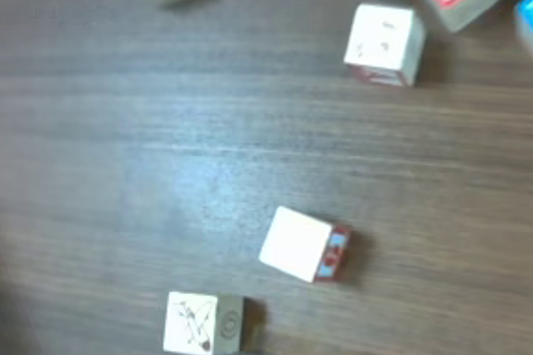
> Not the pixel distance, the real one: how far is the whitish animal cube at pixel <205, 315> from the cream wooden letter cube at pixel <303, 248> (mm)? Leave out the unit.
62
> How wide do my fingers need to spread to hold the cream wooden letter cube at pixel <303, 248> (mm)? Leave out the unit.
38
